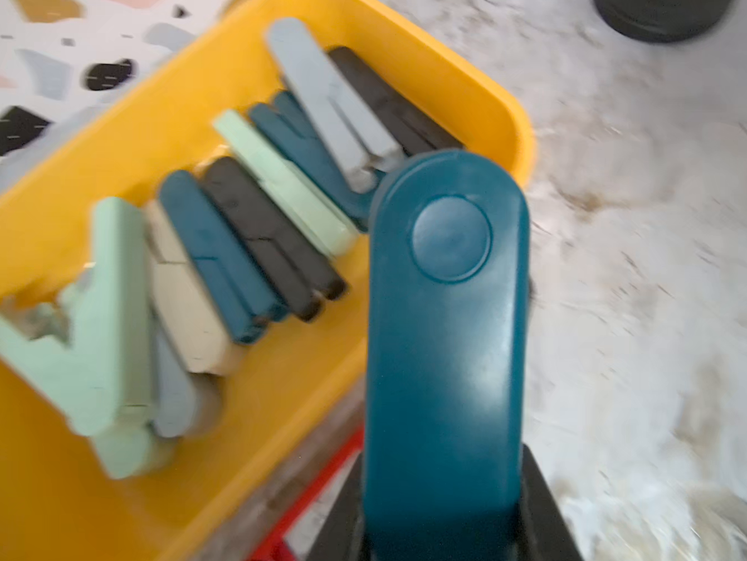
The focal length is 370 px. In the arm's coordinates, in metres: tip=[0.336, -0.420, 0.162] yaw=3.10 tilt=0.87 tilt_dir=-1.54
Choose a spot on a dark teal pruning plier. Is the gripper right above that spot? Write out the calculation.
Dark teal pruning plier: pixel (447, 314)
Where the gripper would land: (429, 467)
Gap right in the image ≈ 0.007 m
Gap up in the image ≈ 0.026 m
Image right, in the arm's axes = (cos(yaw), sin(yaw)) = (cos(3.10), sin(3.10)) = (-0.999, 0.042)
Image up, in the arm's axes = (-sin(yaw), cos(yaw)) = (-0.042, -0.999)
Move = gap right * image right + gap up * image up = 0.007 * (-0.999, 0.042) + 0.026 * (-0.042, -0.999) = (-0.008, -0.026) m
Goal = tip + move = (0.336, -0.420) + (-0.008, -0.026) = (0.328, -0.446) m
Distance to move = sqrt((-0.008)^2 + (-0.026)^2) = 0.027 m
Lined up (within 0.02 m)? 0.027 >= 0.02, so no
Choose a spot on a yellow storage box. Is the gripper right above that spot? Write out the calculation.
Yellow storage box: pixel (431, 51)
Where the gripper would land: (429, 467)
Gap right in the image ≈ -0.004 m
Gap up in the image ≈ 0.217 m
Image right, in the arm's axes = (cos(yaw), sin(yaw)) = (cos(3.10), sin(3.10)) = (-0.999, 0.042)
Image up, in the arm's axes = (-sin(yaw), cos(yaw)) = (-0.042, -0.999)
Move = gap right * image right + gap up * image up = -0.004 * (-0.999, 0.042) + 0.217 * (-0.042, -0.999) = (-0.005, -0.217) m
Goal = tip + move = (0.336, -0.420) + (-0.005, -0.217) = (0.331, -0.637) m
Distance to move = sqrt((-0.005)^2 + (-0.217)^2) = 0.217 m
Lined up (within 0.02 m)? 0.217 >= 0.02, so no
